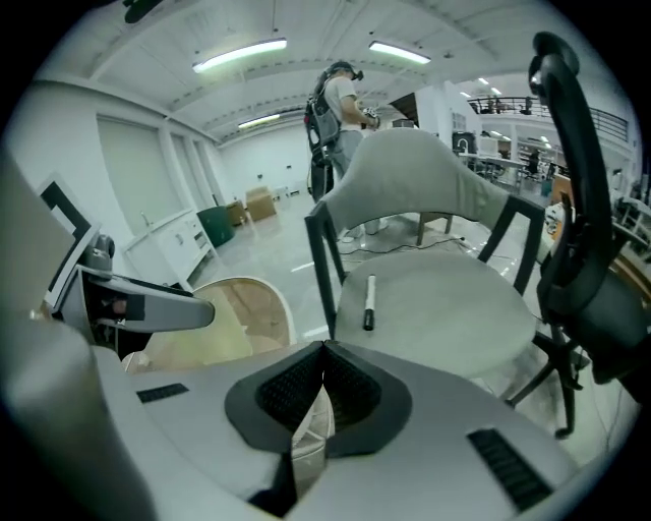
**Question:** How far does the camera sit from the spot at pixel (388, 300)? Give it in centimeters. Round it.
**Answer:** It's about 30 centimeters away.

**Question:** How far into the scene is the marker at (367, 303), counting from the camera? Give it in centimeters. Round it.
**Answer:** 29 centimeters from the camera.

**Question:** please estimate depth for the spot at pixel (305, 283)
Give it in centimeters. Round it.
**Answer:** Maybe 111 centimeters.

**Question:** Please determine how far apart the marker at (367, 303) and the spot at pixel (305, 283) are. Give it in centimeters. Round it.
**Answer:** Somewhere around 86 centimeters.

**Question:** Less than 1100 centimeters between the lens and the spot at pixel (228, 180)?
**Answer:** yes

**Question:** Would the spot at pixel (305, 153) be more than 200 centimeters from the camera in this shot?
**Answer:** yes

